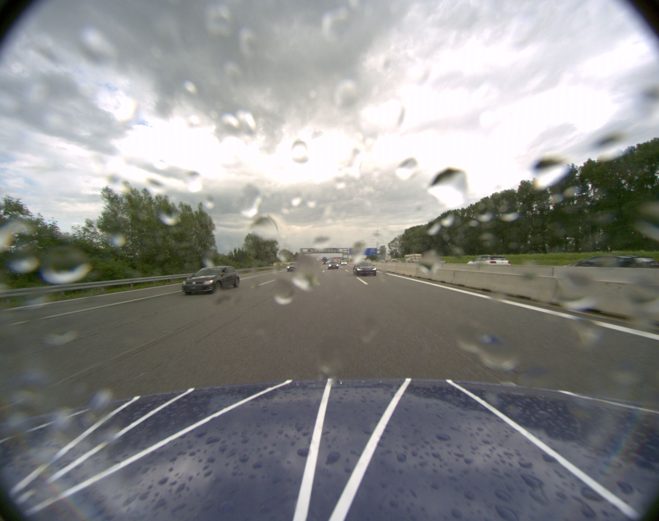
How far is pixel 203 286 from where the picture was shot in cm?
1186

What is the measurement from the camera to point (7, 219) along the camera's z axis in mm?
14384

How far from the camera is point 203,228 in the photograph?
2845 centimetres

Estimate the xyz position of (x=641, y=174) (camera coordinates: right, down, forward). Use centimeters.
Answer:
(9103, -2590, 6785)

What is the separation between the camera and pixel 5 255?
14.0 meters

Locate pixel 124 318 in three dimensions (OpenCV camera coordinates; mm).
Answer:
(-6691, 1800, 7503)

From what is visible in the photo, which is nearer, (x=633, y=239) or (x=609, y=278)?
(x=609, y=278)

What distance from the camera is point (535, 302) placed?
772 cm

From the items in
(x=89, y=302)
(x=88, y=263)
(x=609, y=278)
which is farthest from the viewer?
(x=88, y=263)

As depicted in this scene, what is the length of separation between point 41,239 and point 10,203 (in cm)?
327

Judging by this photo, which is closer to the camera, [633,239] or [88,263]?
[88,263]

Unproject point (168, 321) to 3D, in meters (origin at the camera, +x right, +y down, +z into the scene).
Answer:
(-4.83, 1.74, 6.89)

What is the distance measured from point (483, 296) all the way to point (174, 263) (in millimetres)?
26786

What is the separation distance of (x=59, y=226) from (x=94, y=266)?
10.9ft

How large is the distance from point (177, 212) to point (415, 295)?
27762 millimetres

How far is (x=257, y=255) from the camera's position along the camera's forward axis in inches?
2160

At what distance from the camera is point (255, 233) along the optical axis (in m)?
57.3

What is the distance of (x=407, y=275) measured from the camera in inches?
833

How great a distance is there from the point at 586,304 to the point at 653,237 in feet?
373

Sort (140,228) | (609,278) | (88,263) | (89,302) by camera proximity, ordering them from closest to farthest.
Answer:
(609,278) → (89,302) → (88,263) → (140,228)

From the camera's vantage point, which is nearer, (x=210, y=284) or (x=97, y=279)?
(x=210, y=284)

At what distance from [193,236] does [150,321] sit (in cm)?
2084

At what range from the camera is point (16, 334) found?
6.04m
